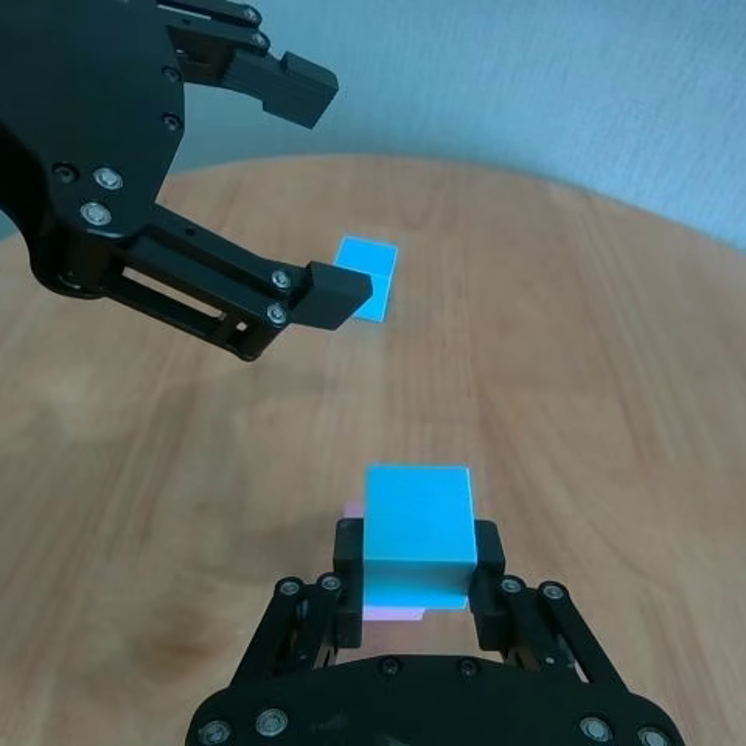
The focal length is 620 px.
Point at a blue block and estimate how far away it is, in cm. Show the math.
Position in the image: (420, 536)
Endpoints: (420, 467), (420, 606)
Apparent size = 606 - 467 = 139 px
Real size ≈ 3.8 cm
Distance = focal length × real size / apparent size = 620 × 3.8 / 139 = 16.9 cm
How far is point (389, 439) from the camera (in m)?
0.277
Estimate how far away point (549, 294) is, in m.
0.375
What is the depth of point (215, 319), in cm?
14.8
